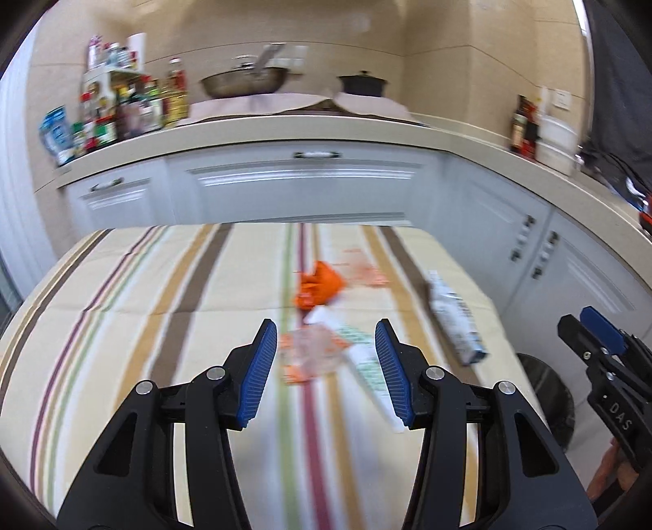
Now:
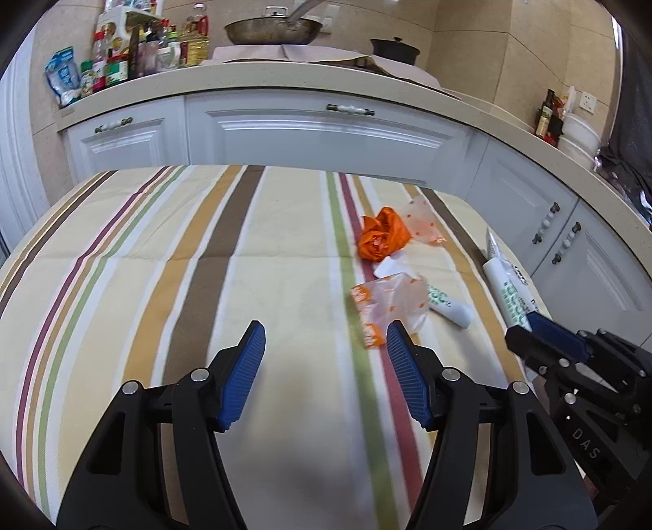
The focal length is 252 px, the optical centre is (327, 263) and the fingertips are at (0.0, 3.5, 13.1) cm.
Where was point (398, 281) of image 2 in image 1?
[312, 329]
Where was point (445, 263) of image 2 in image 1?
[383, 304]
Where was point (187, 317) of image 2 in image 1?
[162, 359]
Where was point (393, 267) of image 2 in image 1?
[320, 314]
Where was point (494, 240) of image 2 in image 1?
[438, 274]
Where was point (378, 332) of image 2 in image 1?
[295, 372]
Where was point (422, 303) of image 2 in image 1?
[329, 348]
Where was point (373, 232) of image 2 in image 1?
[305, 284]
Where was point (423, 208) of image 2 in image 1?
[365, 253]
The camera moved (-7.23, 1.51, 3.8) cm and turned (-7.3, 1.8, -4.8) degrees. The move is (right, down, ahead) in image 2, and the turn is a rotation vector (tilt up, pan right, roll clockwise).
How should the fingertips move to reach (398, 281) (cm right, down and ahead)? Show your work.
Same point in image 1: (312, 329)
Lens distortion: small
Without the rotation = (312, 329) rotated by (7.3, -1.8, 4.8) degrees = (300, 294)
Shift in x = 300 - 398 = -98 px
Pixels from centre = 300 - 327 = -27 px
Depth = (focal length * move right - pixels from centre * move ahead) / shift = (252 * (-7.23) - (-27) * 3.8) / (-98) = (-1821.96 - (-102.6)) / (-98) = -1719.36 / (-98) = 17.5 cm
Right of the camera: about 5.1 cm
Down from the camera: about 1.2 cm
From the fingertips = (right, down, depth) - fingertips = (5.1, 1.2, 17.5) - (0.0, 3.5, 13.1) = (5.1, -2.3, 4.4) cm
Would the fingertips close on that exact spot? no
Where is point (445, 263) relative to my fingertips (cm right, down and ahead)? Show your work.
Same point in image 1: (383, 304)
Lens distortion: too large to triangulate
Depth: about 24.8 cm
Right of the camera: about 12.6 cm
Down from the camera: about -0.1 cm
From the fingertips = (right, down, depth) - fingertips = (12.6, -0.1, 24.8) - (0.0, 3.5, 13.1) = (12.6, -3.6, 11.7) cm
Would the fingertips close on that exact spot? no
